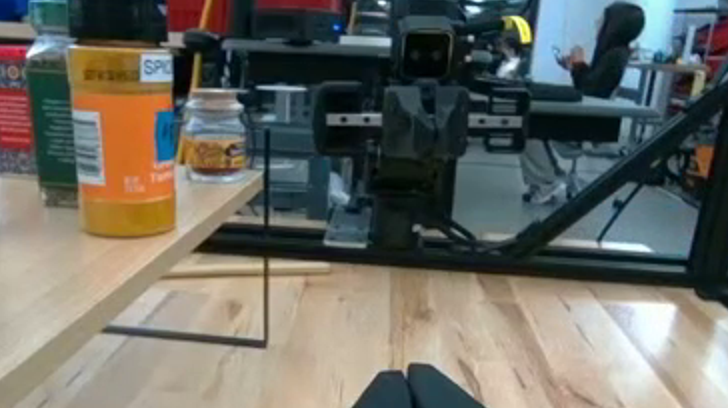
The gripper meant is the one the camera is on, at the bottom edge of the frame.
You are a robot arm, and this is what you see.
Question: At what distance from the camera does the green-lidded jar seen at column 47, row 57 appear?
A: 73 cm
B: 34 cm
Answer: B

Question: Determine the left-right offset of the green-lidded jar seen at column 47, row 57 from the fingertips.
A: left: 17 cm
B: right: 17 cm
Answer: A

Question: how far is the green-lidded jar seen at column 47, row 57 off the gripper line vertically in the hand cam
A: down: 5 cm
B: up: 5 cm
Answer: B

